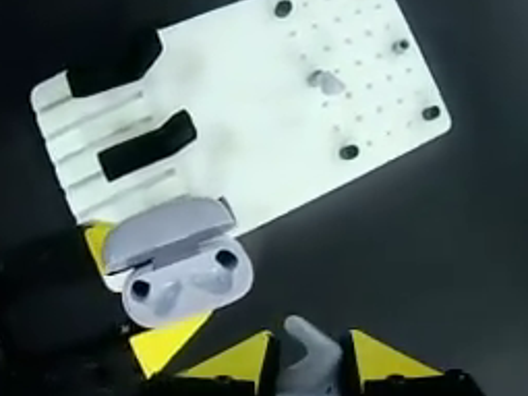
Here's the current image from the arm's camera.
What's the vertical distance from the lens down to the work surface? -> 31.1 cm.
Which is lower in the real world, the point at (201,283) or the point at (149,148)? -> The point at (149,148).
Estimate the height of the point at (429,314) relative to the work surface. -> 0.0 cm.
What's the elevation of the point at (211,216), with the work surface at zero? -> 16.8 cm.
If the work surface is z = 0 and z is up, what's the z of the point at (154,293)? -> 15.3 cm.
